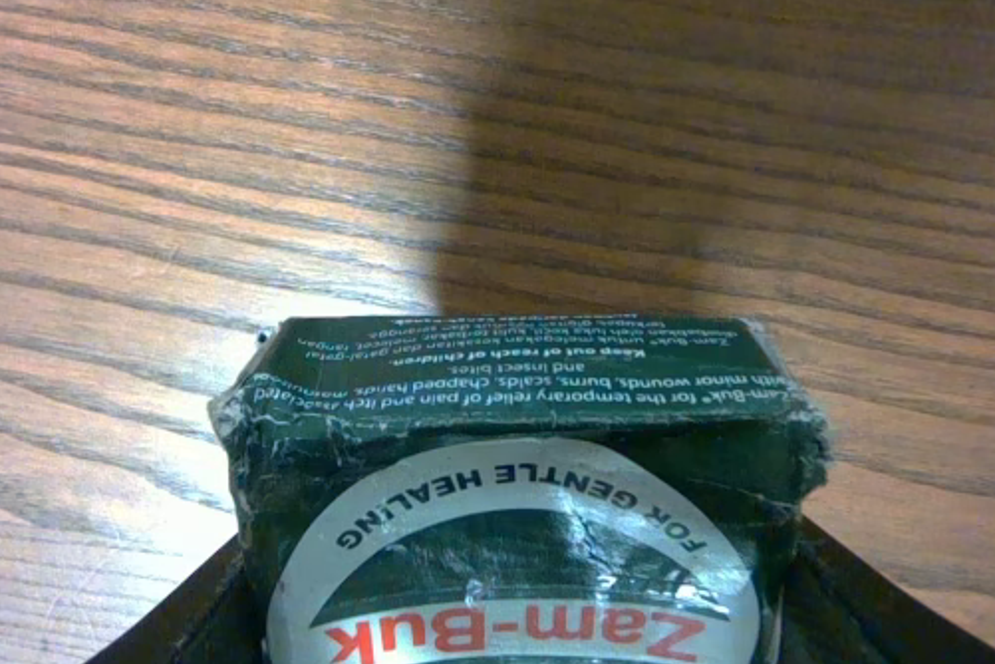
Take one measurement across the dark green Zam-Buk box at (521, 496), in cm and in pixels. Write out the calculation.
True size ≈ 6.0 cm
Endpoints: (235, 496), (803, 496)
Size in the image = 803 - 235 = 568 px
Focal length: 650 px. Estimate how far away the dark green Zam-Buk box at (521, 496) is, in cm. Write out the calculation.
Depth = focal length · true size / size in the image = 650 · 6.0 / 568 = 6.9 cm
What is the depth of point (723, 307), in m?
0.138
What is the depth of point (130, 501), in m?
0.157
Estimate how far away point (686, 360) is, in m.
0.074
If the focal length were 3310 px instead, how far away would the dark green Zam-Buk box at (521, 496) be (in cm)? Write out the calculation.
Depth = focal length · true size / size in the image = 3310 · 6.0 / 568 = 35.0 cm
